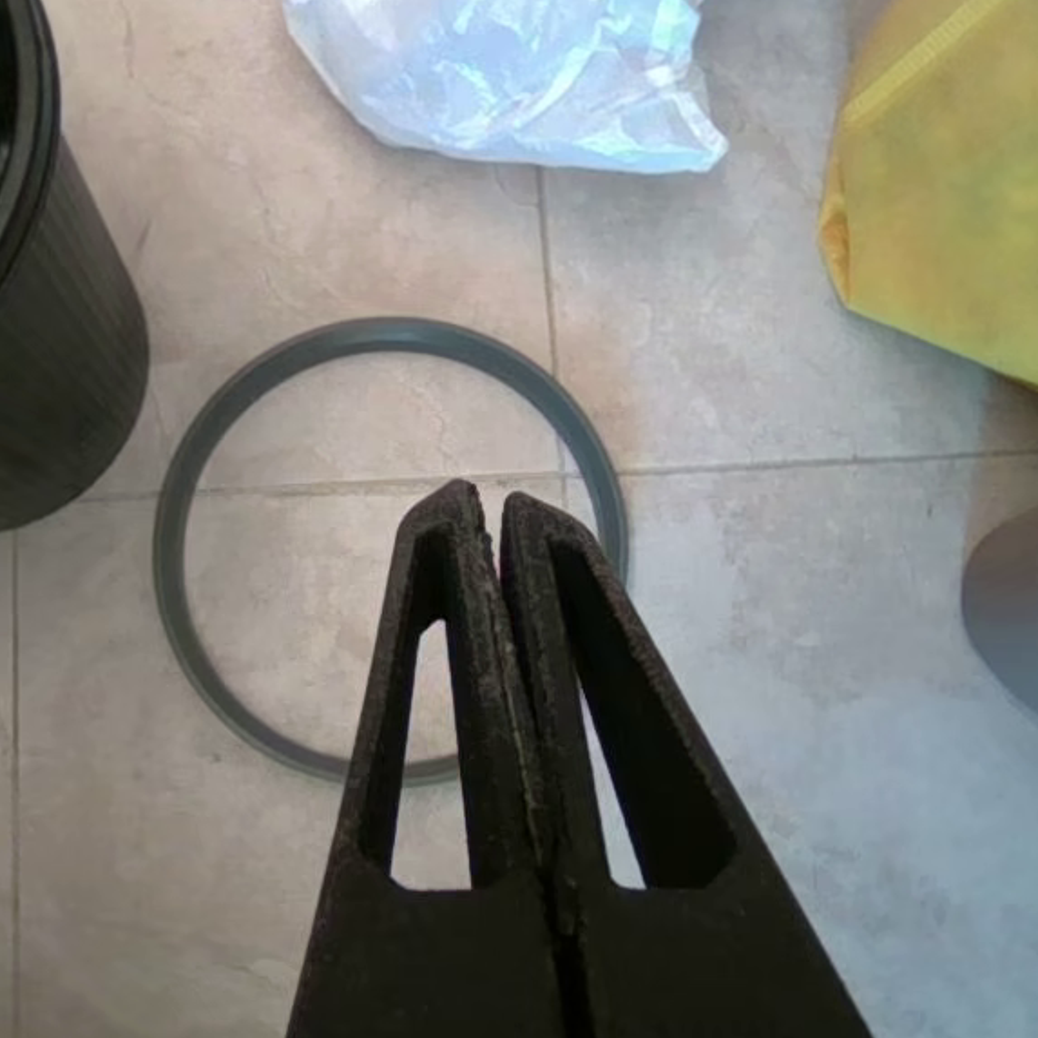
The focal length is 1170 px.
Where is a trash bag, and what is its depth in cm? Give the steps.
Pixel: (491, 29)
Edge pixels: (301, 46), (692, 46)
Size in the image = 692 - 301 = 391 px
Actual size: about 20.8 cm
Depth = focal length * actual size / size in the image = 1170 * 20.8 / 391 = 62.2 cm
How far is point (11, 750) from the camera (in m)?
0.625
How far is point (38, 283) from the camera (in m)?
0.440
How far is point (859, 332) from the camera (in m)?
0.641
